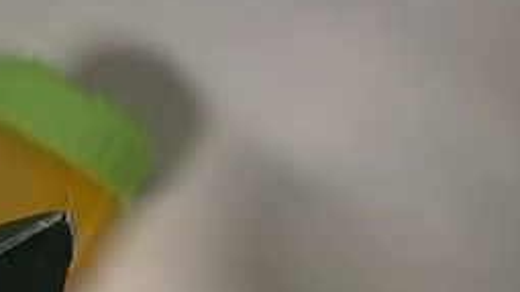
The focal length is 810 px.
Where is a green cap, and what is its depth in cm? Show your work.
Pixel: (15, 92)
Opposite edges: (47, 150), (81, 90)
Apparent size = sqrt((81 - 47)**2 + (150 - 90)**2) = 69 px
True size ~ 1.2 cm
Depth = focal length * true size / apparent size = 810 * 1.2 / 69 = 14.1 cm
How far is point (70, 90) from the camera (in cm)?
13.8
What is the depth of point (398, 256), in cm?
14.6
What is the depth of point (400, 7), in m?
0.17
